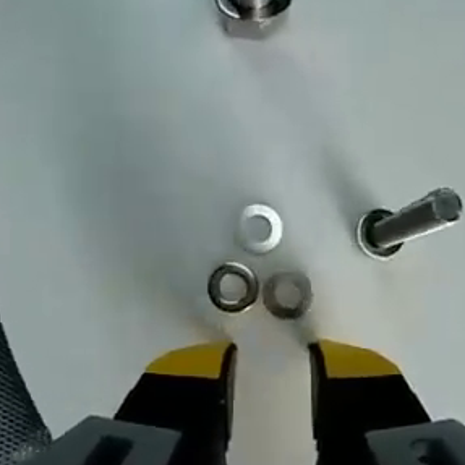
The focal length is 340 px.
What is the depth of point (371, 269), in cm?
12.9
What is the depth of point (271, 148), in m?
0.14
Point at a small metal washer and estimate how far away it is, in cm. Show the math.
Location: (230, 269)
Opposite edges: (208, 287), (258, 287)
Apparent span = 258 - 208 = 50 px
Actual span ~ 1.9 cm
Depth = focal length * actual span / apparent span = 340 * 1.9 / 50 = 12.9 cm
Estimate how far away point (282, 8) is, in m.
0.14
